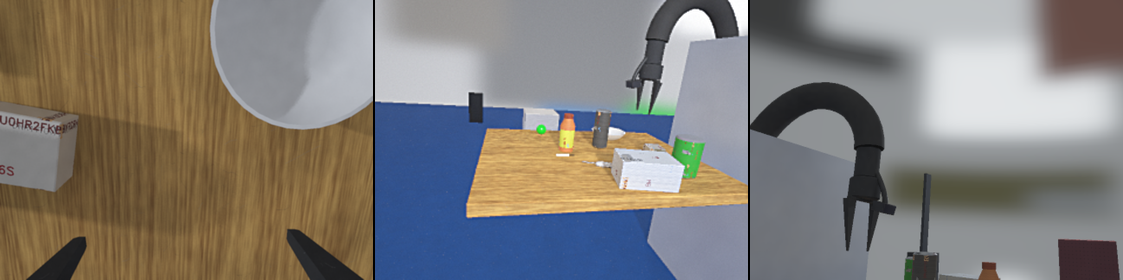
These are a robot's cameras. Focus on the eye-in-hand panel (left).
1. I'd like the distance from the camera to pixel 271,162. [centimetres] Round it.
23cm
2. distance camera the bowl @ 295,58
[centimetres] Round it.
20cm
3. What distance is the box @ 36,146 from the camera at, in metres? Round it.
0.18m
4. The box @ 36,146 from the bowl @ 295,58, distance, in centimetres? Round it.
20cm
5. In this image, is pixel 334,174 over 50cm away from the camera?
No
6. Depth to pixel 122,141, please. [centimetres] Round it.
22cm
